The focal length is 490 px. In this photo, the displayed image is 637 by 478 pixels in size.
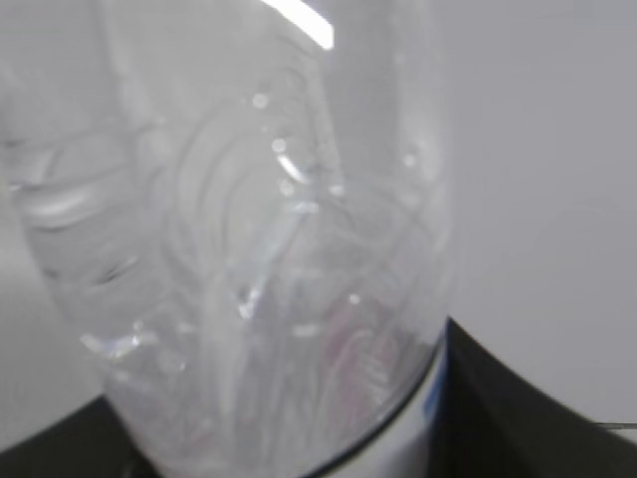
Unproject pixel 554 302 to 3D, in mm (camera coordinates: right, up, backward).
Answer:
(160, -56, -336)

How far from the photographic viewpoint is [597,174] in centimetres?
33.9

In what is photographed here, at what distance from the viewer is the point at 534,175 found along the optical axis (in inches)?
13.78

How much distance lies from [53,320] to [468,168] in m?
0.281

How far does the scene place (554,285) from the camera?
13.29 inches

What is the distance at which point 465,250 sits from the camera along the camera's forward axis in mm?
353

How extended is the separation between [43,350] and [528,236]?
0.302 m

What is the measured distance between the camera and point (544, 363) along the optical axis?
1.094 ft

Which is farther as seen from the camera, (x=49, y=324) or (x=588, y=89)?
(x=588, y=89)

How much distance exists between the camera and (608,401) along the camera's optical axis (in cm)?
31.9

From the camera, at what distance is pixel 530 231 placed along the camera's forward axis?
34.6 centimetres

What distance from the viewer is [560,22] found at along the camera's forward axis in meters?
0.359

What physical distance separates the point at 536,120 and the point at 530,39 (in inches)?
2.45

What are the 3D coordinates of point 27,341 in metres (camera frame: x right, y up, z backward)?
(-0.125, -0.051, -0.209)

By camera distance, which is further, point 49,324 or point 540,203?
point 540,203

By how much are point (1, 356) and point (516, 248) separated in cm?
30.8

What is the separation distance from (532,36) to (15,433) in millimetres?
393

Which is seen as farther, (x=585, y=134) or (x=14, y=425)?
(x=585, y=134)

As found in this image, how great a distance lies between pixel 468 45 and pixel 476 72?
0.022m

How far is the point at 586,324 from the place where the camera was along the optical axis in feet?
1.078

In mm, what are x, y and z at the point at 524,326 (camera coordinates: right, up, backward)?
(140, -73, -340)
